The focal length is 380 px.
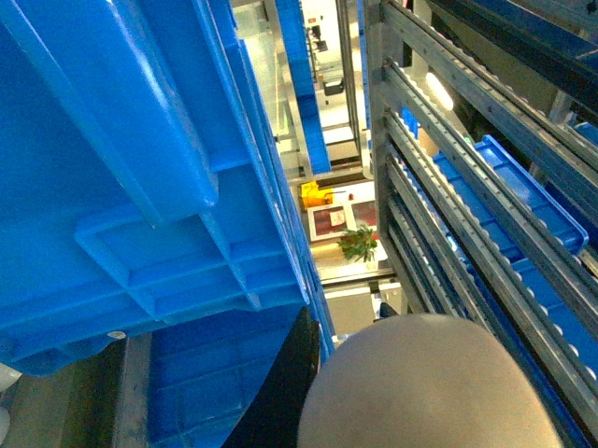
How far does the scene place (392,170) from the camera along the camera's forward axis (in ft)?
3.58

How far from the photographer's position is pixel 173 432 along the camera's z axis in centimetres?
29.1

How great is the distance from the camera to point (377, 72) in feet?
2.92

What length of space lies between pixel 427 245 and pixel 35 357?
96.4 cm

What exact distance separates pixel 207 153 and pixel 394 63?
0.86 metres

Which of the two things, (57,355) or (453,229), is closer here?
(57,355)

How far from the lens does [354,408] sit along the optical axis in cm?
6.4

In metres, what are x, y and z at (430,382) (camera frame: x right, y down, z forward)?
(0.021, 0.026, 0.064)

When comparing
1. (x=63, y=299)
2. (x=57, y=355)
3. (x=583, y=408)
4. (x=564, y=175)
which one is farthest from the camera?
(x=583, y=408)

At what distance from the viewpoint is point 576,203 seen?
0.43 m

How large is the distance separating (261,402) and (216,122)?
0.281 feet

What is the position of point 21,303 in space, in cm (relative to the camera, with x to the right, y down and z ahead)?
(-12.9, 3.2, 16.8)

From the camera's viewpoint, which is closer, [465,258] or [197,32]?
[197,32]

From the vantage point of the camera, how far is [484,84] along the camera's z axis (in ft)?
1.79

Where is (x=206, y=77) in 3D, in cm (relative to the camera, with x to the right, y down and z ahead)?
(-2.9, -4.5, 10.8)

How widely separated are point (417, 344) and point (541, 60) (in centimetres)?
54.2

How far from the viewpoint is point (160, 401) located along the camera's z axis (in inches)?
12.00

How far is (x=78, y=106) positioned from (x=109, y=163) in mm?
18

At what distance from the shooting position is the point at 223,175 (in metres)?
0.14

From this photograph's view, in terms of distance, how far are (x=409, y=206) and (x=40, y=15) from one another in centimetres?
101.1

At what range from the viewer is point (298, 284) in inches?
7.42

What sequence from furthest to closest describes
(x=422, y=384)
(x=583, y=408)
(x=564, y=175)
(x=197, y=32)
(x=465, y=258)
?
(x=465, y=258) > (x=583, y=408) > (x=564, y=175) > (x=197, y=32) > (x=422, y=384)

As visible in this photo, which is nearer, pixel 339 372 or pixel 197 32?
pixel 339 372
